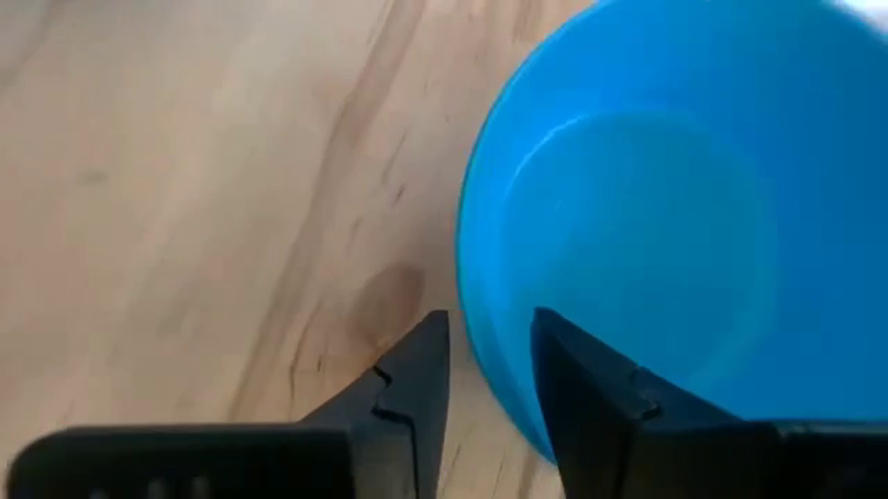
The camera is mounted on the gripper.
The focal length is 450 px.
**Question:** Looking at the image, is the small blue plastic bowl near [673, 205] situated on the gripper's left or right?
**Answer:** right

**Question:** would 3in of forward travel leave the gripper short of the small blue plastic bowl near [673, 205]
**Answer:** no

